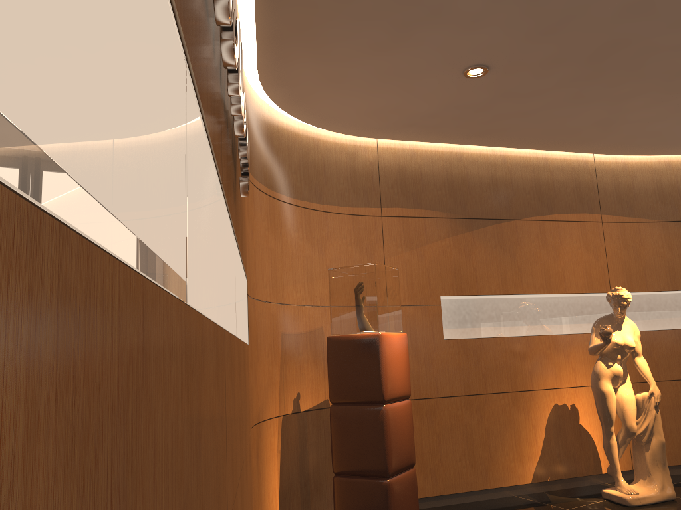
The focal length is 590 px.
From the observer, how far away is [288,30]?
356 centimetres

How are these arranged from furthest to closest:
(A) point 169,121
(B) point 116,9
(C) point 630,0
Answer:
1. (C) point 630,0
2. (A) point 169,121
3. (B) point 116,9

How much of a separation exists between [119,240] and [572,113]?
5218 millimetres

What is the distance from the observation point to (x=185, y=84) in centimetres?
94

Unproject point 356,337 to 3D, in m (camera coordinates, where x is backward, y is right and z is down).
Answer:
(-4.19, 0.11, 0.58)

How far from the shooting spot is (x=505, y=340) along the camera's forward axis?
561 centimetres

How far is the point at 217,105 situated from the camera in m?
1.57

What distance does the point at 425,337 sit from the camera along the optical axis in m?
5.37

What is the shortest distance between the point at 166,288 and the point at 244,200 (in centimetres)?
286

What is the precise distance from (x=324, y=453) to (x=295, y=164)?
2382 mm

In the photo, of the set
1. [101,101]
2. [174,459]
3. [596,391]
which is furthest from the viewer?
[596,391]

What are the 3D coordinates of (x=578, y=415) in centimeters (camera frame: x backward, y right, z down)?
(-570, 230, 155)

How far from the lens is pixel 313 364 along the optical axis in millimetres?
4788

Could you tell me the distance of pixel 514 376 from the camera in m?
5.57

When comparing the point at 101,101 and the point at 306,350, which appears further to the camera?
the point at 306,350

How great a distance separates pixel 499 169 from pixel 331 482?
11.1 feet

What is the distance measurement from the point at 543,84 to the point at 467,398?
2.78 m

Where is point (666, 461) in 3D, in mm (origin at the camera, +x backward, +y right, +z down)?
(-5077, 2803, 1778)

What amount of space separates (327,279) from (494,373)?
1851 millimetres

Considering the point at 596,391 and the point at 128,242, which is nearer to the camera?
the point at 128,242

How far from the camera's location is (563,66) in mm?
4200

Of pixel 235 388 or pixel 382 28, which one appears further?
pixel 382 28

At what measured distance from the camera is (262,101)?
4.60m
